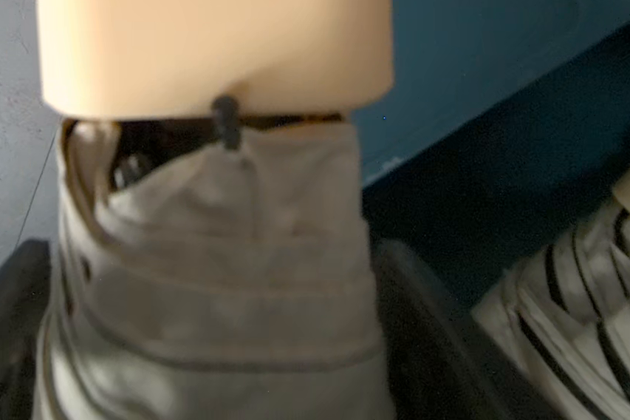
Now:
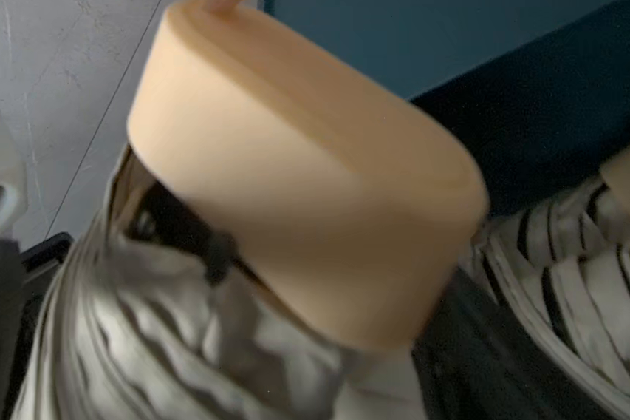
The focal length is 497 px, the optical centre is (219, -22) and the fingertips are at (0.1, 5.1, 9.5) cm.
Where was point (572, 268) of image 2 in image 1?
[629, 320]
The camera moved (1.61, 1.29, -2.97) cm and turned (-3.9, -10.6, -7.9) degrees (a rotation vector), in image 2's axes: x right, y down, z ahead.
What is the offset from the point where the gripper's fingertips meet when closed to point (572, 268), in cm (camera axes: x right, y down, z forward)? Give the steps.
Match in image 1: (629, 320)
Lens distortion: small
Corrected for the turn = (629, 320) rotated by (3.9, 10.6, 7.9) degrees = (723, 394)
Disparity in x = 723 − 572 = 151 px
Pixels from centre = 723 − 219 = 504 px
Depth = (focal length × move right − pixels from centre × move ahead) / disparity = (497 × 1.61 − 504 × (-2.97)) / 151 = (800.17 − (-1496.88)) / 151 = 2297.05 / 151 = 15.2 cm
Right of the camera ≈ 10.8 cm
Down from the camera ≈ 8.3 cm
Offset = (right, down, depth) − fingertips = (10.8, 8.3, 15.2) − (0.1, 5.1, 9.5) = (10.7, 3.2, 5.7) cm
Between the fingers? no
